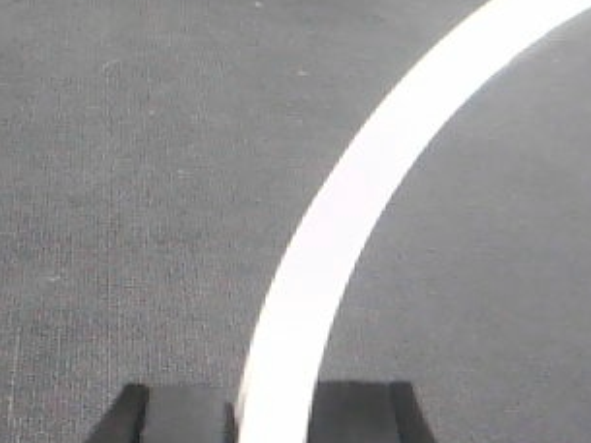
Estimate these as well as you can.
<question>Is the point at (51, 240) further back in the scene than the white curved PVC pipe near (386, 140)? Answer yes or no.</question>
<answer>yes</answer>
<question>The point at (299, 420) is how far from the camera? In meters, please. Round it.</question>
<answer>0.10 meters</answer>
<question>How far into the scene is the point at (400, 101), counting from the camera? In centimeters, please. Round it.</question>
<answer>12 centimeters</answer>
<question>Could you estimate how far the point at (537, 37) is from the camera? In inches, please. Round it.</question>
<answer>5 inches</answer>
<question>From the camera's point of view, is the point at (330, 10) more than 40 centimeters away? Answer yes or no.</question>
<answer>yes</answer>
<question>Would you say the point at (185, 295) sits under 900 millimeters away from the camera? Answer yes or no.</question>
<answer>yes</answer>
